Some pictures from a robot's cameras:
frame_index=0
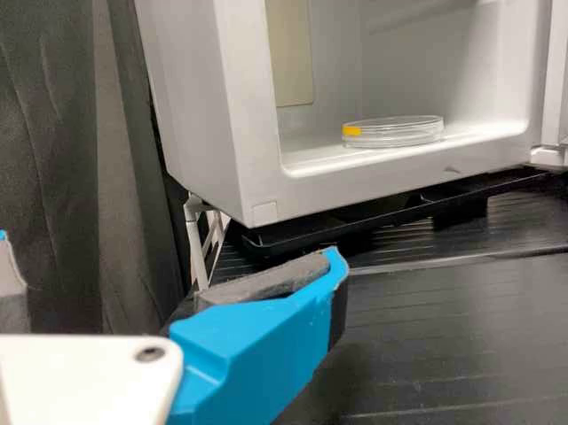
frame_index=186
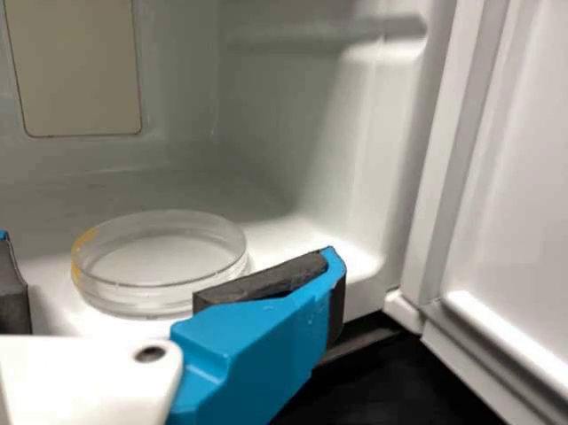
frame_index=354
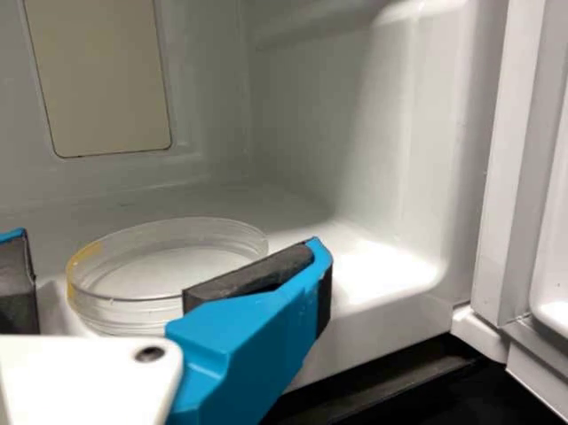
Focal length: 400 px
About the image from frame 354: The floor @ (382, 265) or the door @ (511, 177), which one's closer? door
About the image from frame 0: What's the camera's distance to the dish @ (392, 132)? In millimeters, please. 354
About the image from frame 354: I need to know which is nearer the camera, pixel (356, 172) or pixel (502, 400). pixel (502, 400)
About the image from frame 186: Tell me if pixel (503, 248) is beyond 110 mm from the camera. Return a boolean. true
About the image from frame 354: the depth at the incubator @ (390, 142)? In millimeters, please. 220
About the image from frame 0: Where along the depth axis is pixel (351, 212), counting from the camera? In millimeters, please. 328
